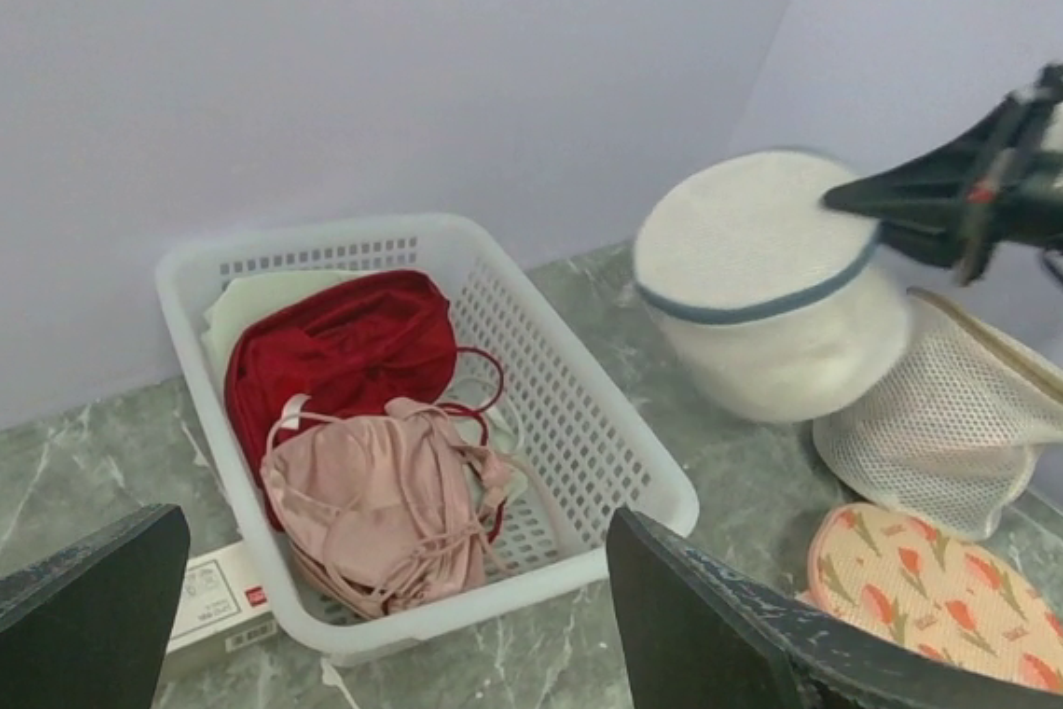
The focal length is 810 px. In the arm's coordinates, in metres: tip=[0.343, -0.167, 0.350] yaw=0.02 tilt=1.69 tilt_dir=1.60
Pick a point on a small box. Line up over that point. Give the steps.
Small box: at (222, 612)
Where the gripper would land: below the picture
Gap right in the picture ≈ -0.082 m
Gap up in the picture ≈ 0.168 m
Picture right, in the arm's axes = (cos(yaw), sin(yaw)) = (cos(0.02), sin(0.02)) = (1.000, 0.020)
Picture up, in the arm's axes = (-sin(yaw), cos(yaw)) = (-0.020, 1.000)
Move = gap right × picture right + gap up × picture up = -0.082 × (1.000, 0.020) + 0.168 × (-0.020, 1.000) = (-0.085, 0.166) m
Target = tip + move = (0.343, -0.167) + (-0.085, 0.166) = (0.258, -0.001) m
Length of the move = √((-0.085)² + 0.166²) = 0.186 m
Lined up before the move (within 0.02 m)? 0.186 ≥ 0.02, so no
